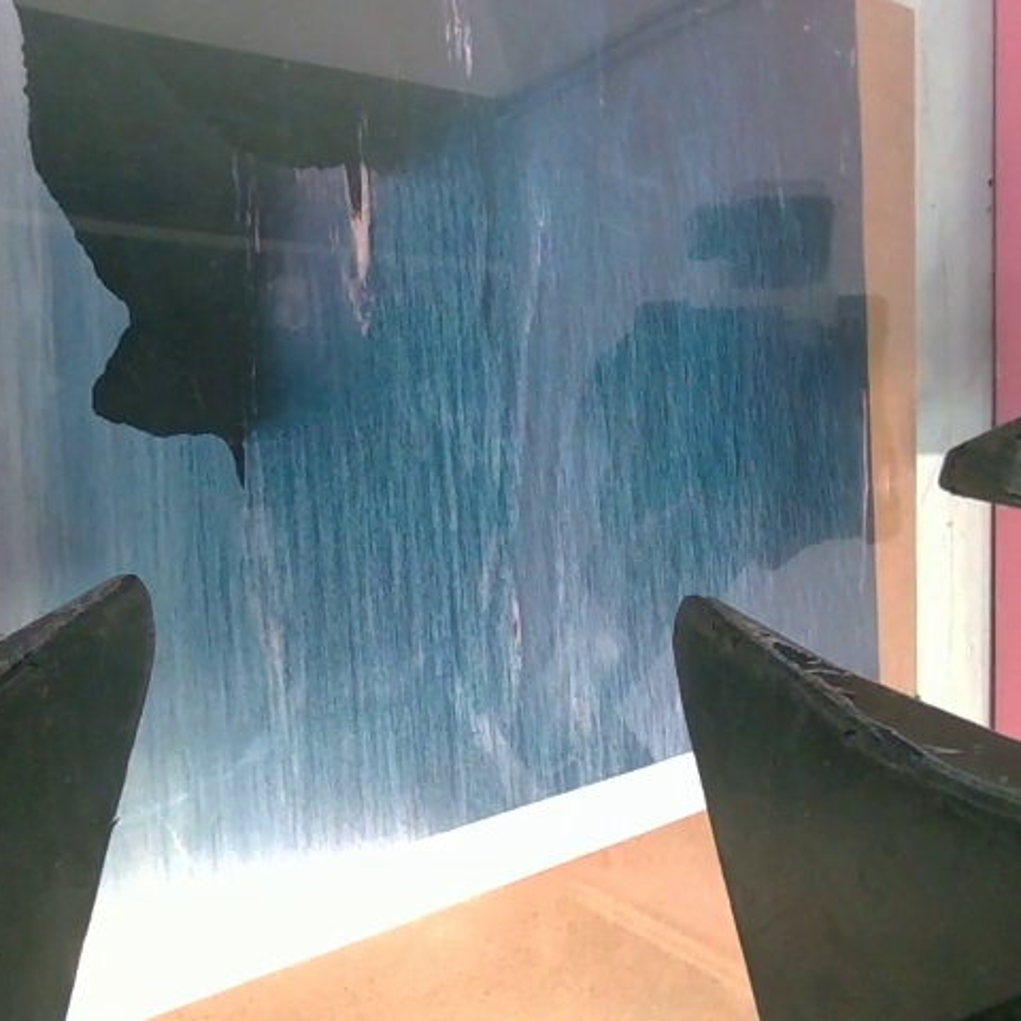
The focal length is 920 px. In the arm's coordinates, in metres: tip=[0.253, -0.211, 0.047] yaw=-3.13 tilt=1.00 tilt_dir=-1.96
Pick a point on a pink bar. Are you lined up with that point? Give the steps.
Pink bar: at (1017, 256)
Spot straight below the gripper: (311, 605)
Gap right in the picture ~ 0.254 m
Gap up in the picture ~ 0.104 m
Picture right, in the arm's axes = (cos(yaw), sin(yaw)) = (cos(-3.13), sin(-3.13)) = (-1.000, -0.012)
Picture up, in the arm's axes = (-sin(yaw), cos(yaw)) = (0.012, -1.000)
Move = gap right * picture right + gap up * picture up = 0.254 * (-1.000, -0.012) + 0.104 * (0.012, -1.000) = (-0.253, -0.107) m
New position = tip + move = (0.253, -0.211) + (-0.253, -0.107) = (0.000, -0.318) m
Distance to move = sqrt((-0.253)**2 + (-0.107)**2) = 0.275 m
Lined up (within 0.02 m)? 0.275 >= 0.02, so no
